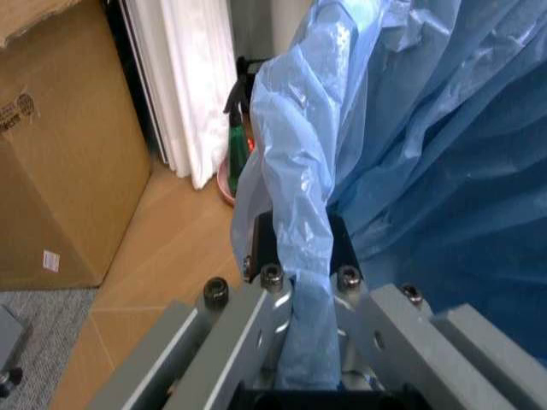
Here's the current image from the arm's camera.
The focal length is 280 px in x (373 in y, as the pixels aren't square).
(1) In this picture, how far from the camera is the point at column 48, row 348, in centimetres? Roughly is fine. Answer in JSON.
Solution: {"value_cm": 54}
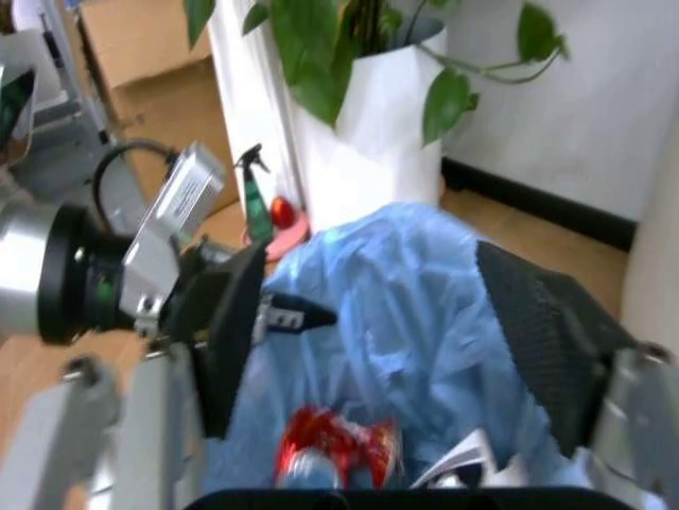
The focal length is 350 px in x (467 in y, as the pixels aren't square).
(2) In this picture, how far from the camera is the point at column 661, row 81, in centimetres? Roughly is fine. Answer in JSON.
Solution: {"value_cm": 66}
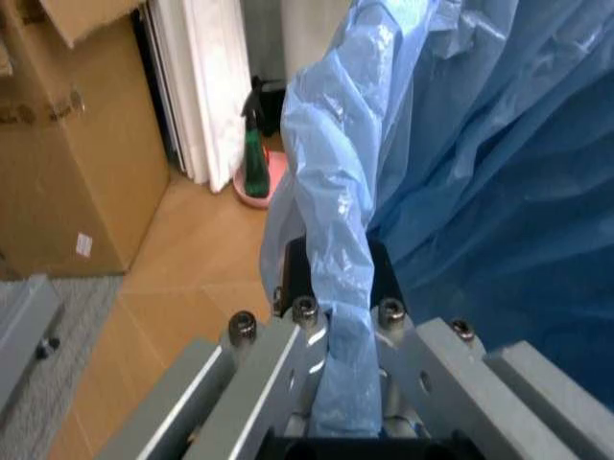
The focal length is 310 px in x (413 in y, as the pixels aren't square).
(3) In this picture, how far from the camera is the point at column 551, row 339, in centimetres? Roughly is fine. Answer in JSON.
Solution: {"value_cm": 20}
